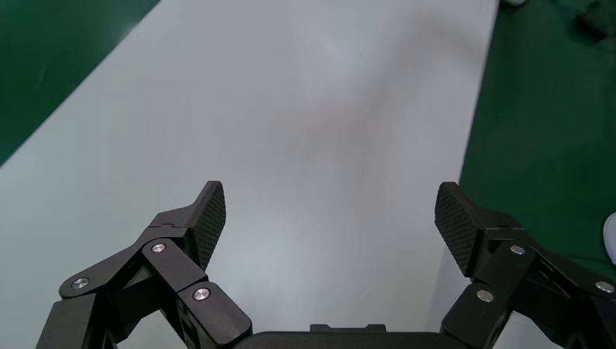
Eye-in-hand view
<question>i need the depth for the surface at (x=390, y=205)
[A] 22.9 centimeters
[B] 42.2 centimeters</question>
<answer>B</answer>
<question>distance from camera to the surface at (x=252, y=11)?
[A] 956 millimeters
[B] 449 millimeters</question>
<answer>B</answer>
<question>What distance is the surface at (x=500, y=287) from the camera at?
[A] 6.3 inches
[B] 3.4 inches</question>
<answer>B</answer>
